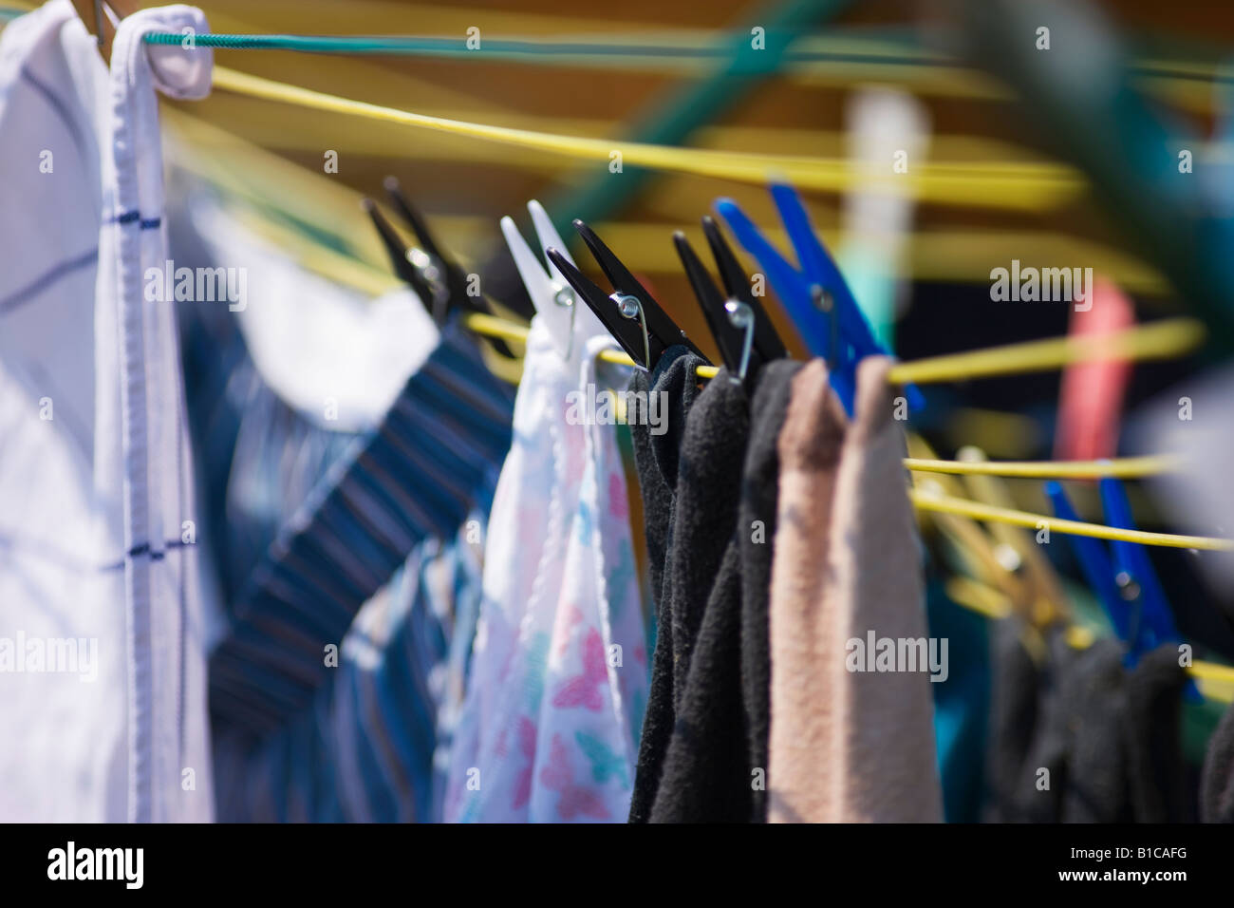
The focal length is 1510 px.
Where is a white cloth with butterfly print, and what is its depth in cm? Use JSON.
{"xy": [556, 611], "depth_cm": 50.2}
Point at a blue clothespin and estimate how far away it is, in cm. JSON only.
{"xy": [805, 288], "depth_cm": 41.4}
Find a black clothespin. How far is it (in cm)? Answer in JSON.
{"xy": [427, 263], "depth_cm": 56.6}
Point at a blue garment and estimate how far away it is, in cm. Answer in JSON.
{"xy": [344, 582], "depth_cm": 59.8}
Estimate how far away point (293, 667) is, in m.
0.626
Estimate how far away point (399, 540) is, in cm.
58.6
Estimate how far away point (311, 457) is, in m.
0.693
